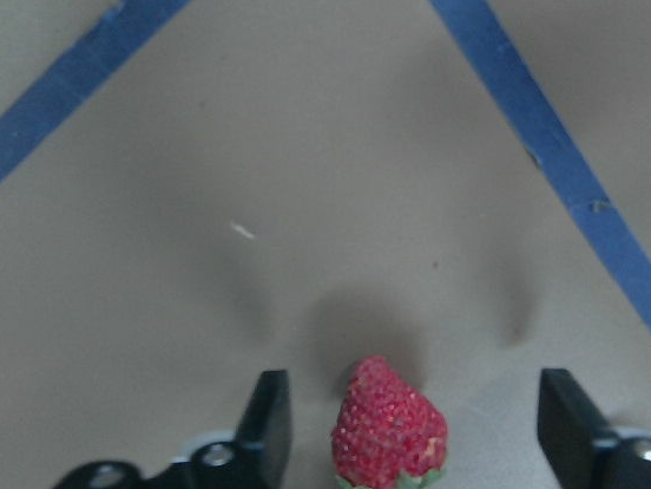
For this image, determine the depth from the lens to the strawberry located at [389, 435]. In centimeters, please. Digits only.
13.8
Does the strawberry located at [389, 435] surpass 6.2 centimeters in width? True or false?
False
